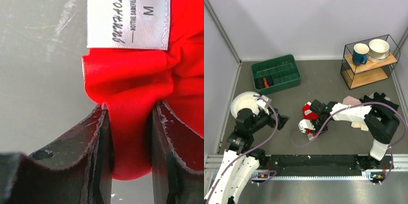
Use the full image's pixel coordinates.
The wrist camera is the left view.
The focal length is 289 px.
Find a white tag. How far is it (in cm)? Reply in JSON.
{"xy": [128, 12], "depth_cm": 12.7}
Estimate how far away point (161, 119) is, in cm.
10.6
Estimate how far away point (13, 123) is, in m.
0.168
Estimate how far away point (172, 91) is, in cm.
12.8
